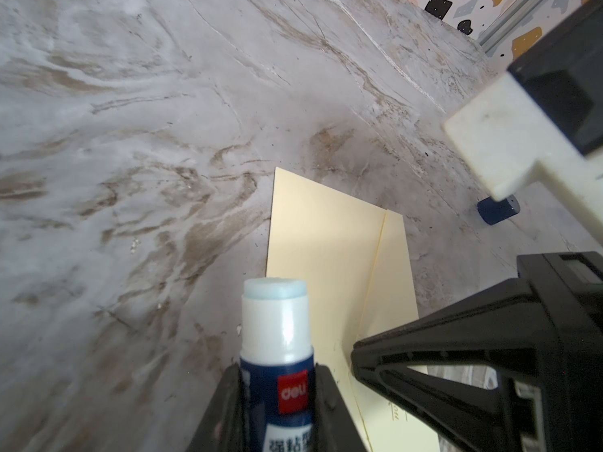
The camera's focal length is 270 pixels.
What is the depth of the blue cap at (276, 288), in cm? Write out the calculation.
Physical size: about 2.0 cm
Edges: (244, 288), (306, 288)
Size in the image = 306 - 244 = 62 px
Depth = focal length * physical size / size in the image = 270 * 2.0 / 62 = 8.7 cm
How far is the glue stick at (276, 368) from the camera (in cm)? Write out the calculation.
Physical size: about 2.3 cm
Edges: (240, 368), (313, 368)
Size in the image = 313 - 240 = 73 px
Depth = focal length * physical size / size in the image = 270 * 2.3 / 73 = 8.5 cm
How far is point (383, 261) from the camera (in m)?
0.19
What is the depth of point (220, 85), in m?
0.18
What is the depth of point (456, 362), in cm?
10.3
